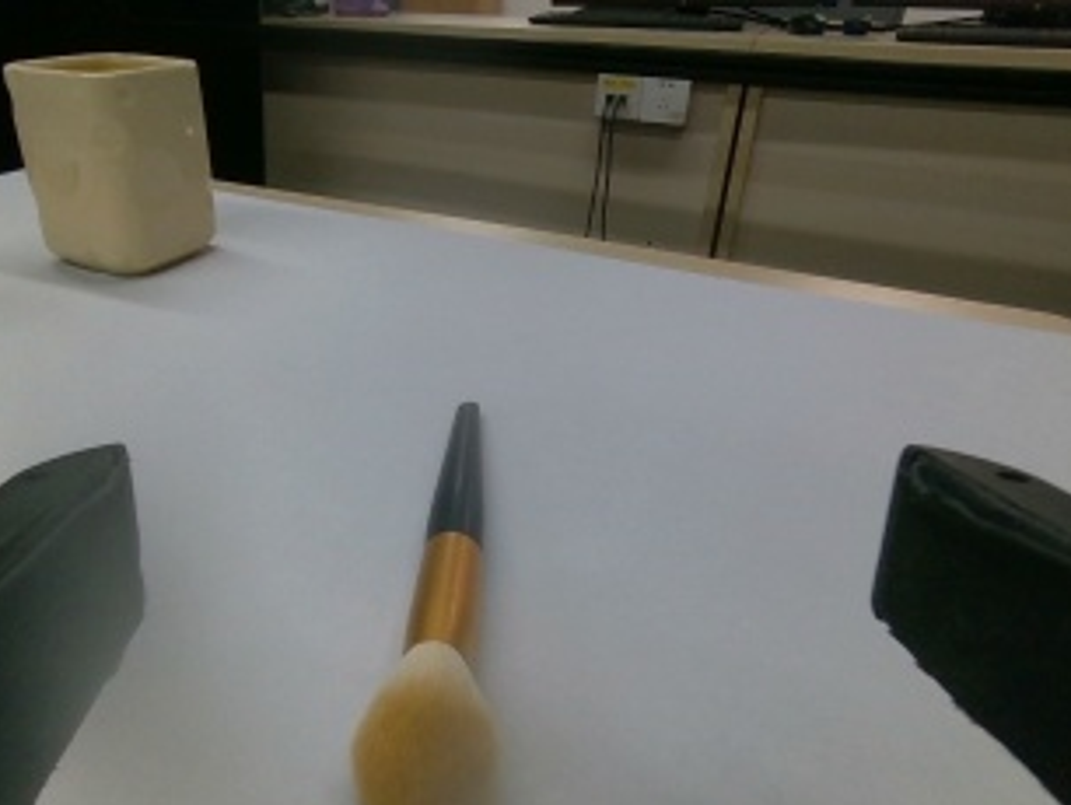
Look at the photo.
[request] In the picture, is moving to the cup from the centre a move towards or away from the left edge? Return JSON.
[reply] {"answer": "towards"}
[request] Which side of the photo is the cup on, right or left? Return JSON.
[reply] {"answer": "left"}
